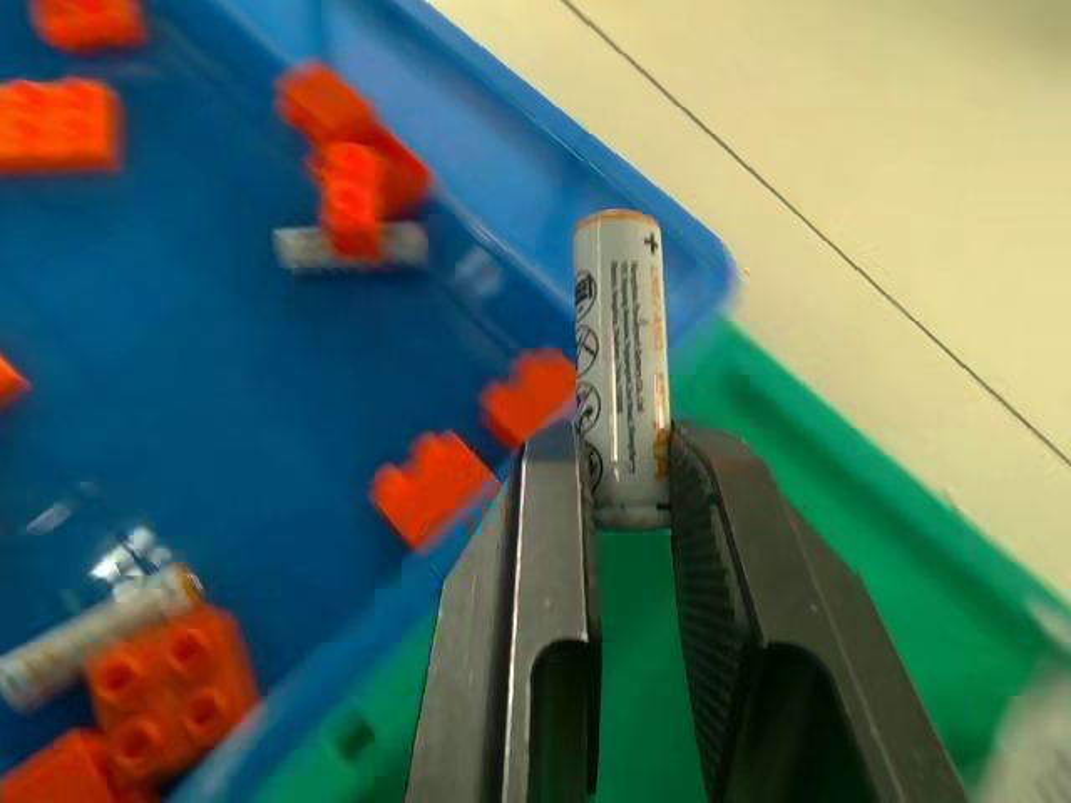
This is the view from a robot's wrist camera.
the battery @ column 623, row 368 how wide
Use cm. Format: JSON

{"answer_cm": 1.3}

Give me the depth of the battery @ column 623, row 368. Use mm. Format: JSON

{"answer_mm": 99}

